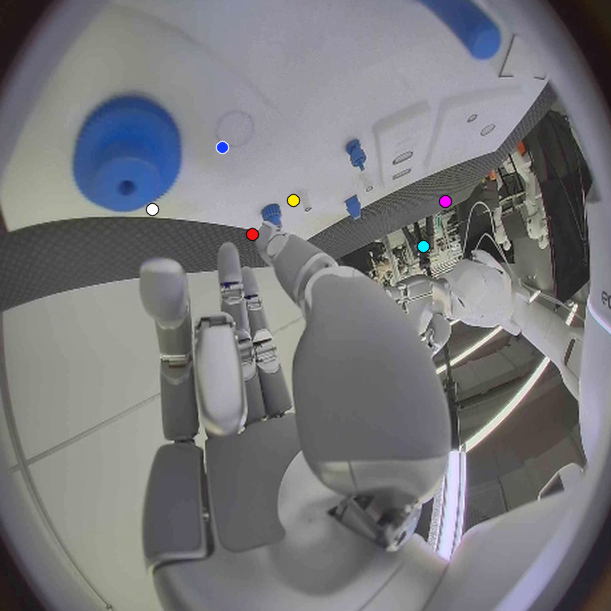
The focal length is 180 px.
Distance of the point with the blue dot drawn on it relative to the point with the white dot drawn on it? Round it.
7 cm.

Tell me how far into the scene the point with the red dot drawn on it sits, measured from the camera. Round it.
24 cm.

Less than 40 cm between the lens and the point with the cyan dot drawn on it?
Nope.

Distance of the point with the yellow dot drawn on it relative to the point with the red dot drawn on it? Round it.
8 cm.

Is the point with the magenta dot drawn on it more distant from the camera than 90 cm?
Nope.

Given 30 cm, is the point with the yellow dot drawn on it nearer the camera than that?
Yep.

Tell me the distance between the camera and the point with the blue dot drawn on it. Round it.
9 cm.

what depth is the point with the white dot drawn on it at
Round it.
10 cm.

